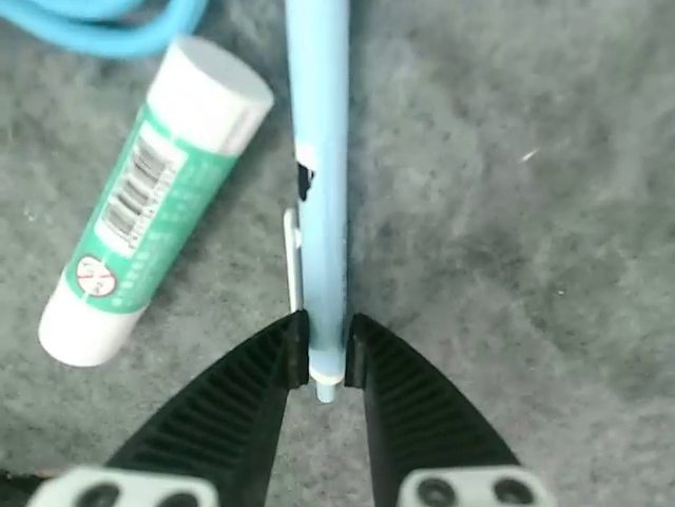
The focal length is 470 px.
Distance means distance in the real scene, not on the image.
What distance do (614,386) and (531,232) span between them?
0.183 feet

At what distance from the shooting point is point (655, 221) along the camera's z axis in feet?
0.351

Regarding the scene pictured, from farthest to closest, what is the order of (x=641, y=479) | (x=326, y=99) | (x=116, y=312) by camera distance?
(x=641, y=479)
(x=116, y=312)
(x=326, y=99)

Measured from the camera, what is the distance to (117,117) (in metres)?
0.105

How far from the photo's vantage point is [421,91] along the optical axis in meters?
0.097

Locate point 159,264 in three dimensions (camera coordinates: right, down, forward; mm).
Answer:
(-42, 2, 108)

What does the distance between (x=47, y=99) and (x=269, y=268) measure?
0.201 ft

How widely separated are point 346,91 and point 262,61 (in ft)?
0.064

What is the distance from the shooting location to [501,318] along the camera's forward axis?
123 mm

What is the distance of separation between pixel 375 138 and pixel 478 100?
0.073 ft

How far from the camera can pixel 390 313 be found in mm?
125

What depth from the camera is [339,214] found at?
104mm

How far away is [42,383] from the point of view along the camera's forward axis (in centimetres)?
15.1

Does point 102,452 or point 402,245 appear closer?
point 402,245

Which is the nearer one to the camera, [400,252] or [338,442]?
[400,252]

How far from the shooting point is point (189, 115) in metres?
0.088

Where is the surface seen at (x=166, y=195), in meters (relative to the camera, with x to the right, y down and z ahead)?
(-0.037, -0.012, 0.096)

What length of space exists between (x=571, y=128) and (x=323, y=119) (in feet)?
0.169

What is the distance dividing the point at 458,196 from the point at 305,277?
0.133ft

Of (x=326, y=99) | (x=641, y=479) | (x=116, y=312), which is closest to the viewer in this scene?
(x=326, y=99)

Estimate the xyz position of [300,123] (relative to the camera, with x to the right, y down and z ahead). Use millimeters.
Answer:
(-9, -25, 92)

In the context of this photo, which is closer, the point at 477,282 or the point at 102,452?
the point at 477,282

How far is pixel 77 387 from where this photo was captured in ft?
0.493
